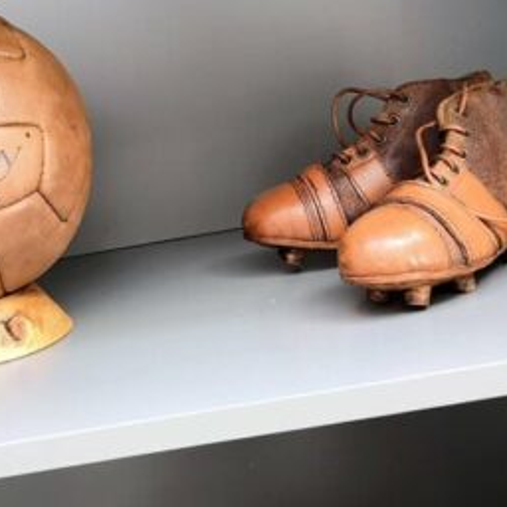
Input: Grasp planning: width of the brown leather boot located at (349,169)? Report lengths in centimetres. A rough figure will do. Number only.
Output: 8
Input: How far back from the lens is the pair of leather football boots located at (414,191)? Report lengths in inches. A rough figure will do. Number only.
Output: 37
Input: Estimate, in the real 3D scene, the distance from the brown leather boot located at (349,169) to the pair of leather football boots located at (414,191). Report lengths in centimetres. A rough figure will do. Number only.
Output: 10
